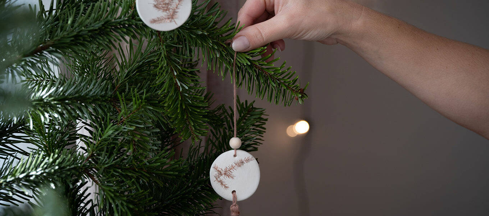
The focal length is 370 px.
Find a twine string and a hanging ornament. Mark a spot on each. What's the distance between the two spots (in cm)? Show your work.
Twine string: pixel (234, 95), depth: about 40.5 cm
Hanging ornament: pixel (234, 168), depth: about 41.9 cm
Gap in the image plane: about 8.4 cm
Depth gap = 41.9 - 40.5 = 1.4 cm
Total distance = sqrt(gap in the image plane^2 + depth gap^2) = sqrt(8.4^2 + 1.4^2) = 8.5 cm
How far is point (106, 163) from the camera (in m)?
0.313
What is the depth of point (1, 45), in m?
0.274
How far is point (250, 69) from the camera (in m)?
0.381
